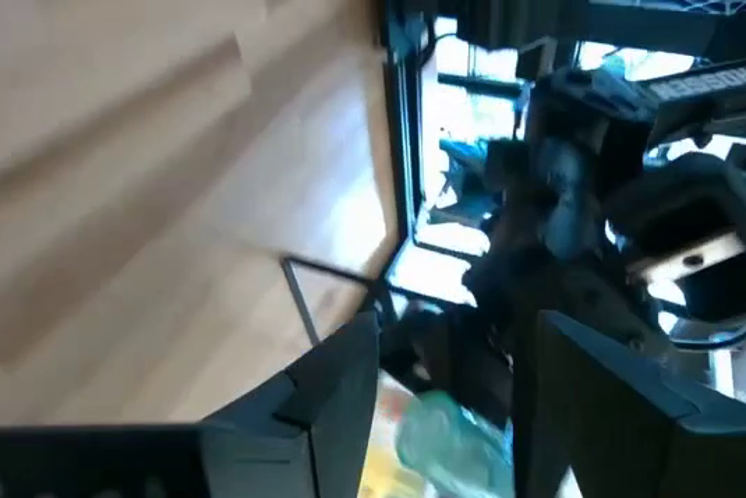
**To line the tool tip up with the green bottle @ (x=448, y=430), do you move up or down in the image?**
down

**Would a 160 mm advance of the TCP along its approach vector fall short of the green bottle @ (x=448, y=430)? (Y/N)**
N.

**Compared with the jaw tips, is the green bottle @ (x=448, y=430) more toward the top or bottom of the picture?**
Bottom.

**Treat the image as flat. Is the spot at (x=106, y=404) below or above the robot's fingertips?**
Below.

